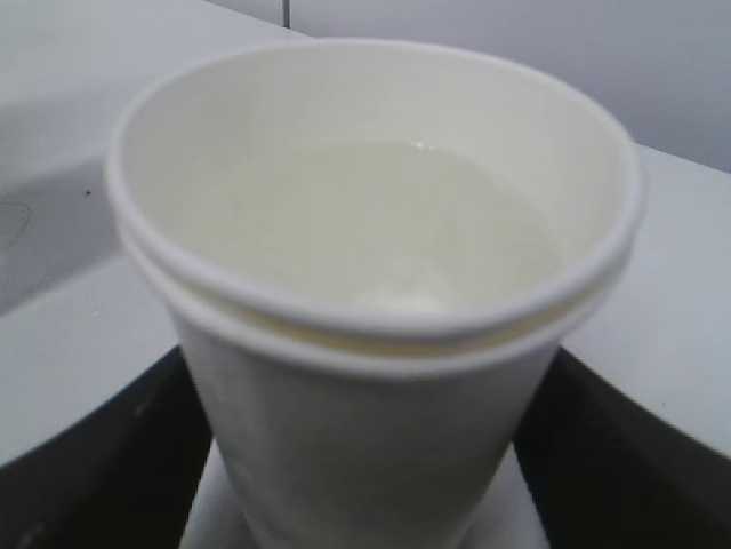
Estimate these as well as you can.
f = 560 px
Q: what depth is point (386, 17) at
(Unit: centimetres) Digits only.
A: 36.3
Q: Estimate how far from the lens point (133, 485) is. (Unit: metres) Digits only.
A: 0.080
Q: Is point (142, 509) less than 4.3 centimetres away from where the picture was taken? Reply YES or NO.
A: NO
